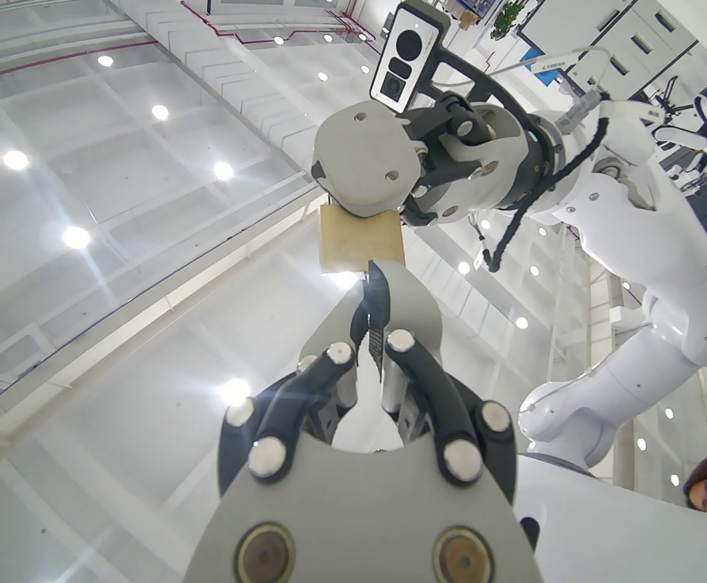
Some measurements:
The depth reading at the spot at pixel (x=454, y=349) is 3.9 m.
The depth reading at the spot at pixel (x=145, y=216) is 2.7 m.
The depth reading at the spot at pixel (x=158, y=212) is 2.7 m.
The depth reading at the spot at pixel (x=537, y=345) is 4.4 m.
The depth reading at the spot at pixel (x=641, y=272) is 0.2 m.
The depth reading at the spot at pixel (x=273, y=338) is 2.9 m.
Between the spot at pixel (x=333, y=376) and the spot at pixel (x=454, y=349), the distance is 4.2 m.
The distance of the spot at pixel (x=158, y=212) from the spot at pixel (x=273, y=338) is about 1.9 m.
